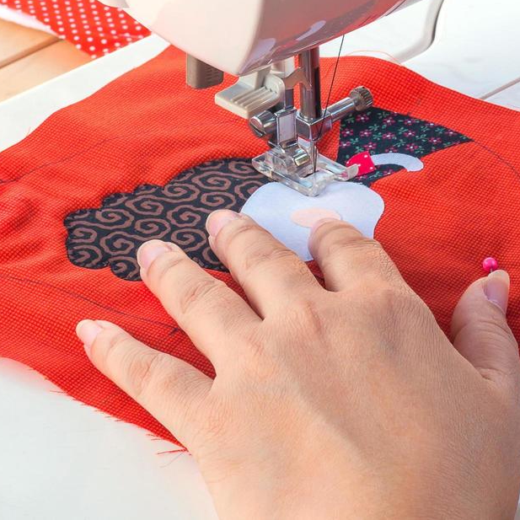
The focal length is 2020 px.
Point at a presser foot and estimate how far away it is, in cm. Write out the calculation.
Location: (297, 175)
Endpoints: (254, 164), (356, 176)
Apparent size = √((356 - 254)² + (176 - 164)²) = 103 px
Real size ≈ 3.3 cm
Distance from the camera = focal length × real size / apparent size = 2020 × 3.3 / 103 = 64.7 cm
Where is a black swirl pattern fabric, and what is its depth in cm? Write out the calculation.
Location: (161, 217)
Endpoints: (67, 253), (265, 176)
Apparent size = √((265 - 67)² + (253 - 176)²) = 212 px
Real size ≈ 6.7 cm
Distance from the camera = focal length × real size / apparent size = 2020 × 6.7 / 212 = 63.8 cm
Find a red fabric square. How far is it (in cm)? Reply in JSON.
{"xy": [194, 145], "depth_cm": 67.0}
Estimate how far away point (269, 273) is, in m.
0.585
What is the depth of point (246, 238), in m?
0.601
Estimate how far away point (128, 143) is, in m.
0.669
